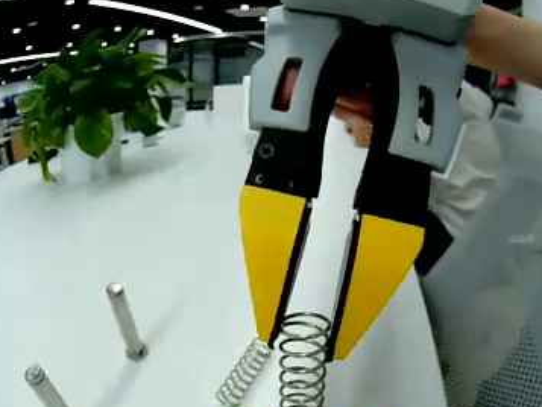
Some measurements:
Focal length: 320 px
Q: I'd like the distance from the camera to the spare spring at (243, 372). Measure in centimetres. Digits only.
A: 18.8
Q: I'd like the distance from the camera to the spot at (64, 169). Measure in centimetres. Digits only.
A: 56.7
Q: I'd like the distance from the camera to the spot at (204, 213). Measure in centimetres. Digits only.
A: 42.9
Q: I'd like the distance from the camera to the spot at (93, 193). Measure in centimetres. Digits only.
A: 52.3
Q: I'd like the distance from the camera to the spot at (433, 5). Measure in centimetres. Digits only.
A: 9.3
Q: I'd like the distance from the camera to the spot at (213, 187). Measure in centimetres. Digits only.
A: 52.8
